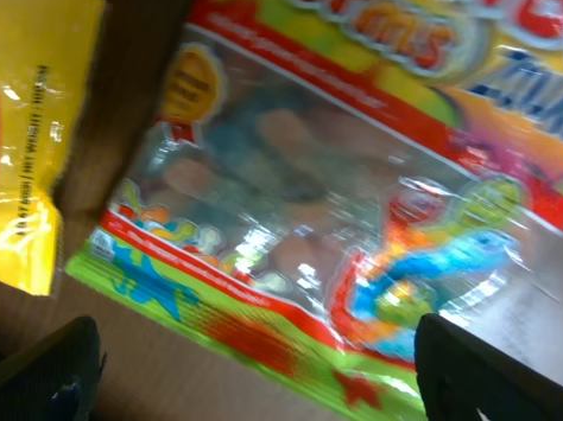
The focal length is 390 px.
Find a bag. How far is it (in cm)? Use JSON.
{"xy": [388, 140], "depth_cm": 11.0}
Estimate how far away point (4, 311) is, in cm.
18.1
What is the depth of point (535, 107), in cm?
10.2
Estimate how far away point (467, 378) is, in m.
0.07
